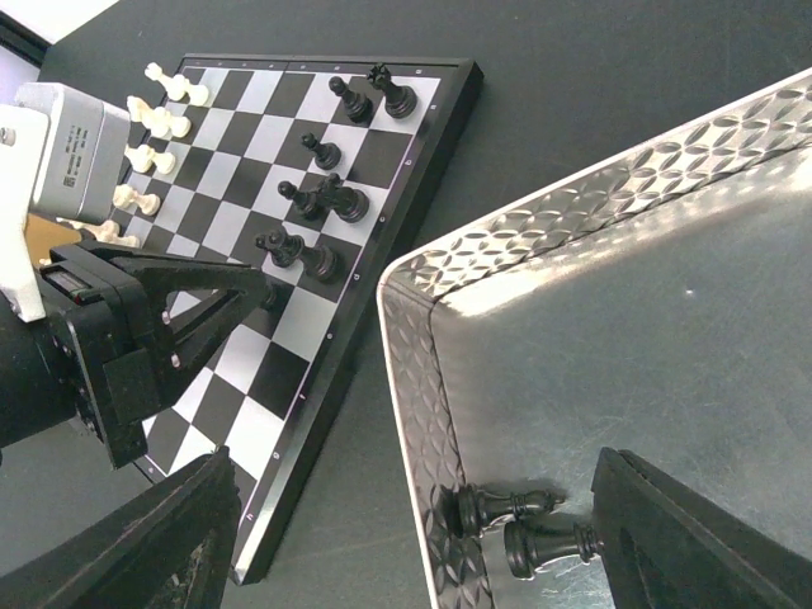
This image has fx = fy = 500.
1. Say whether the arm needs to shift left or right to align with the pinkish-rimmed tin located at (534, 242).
Right
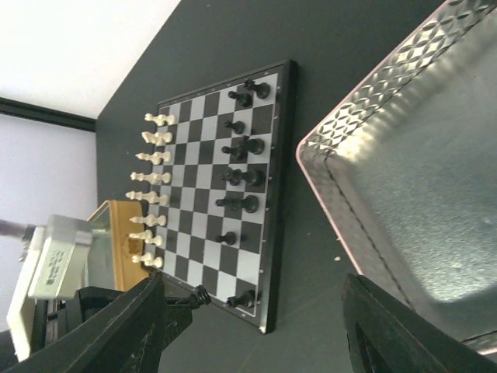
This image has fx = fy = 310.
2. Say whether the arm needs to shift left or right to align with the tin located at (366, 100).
Right
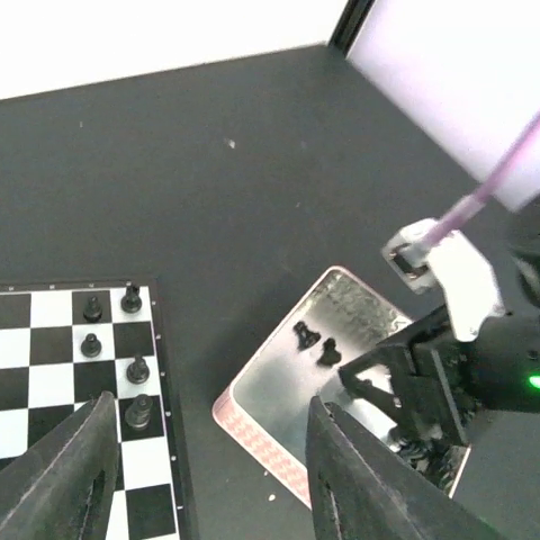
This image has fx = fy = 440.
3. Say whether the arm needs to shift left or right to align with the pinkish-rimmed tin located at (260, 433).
Right
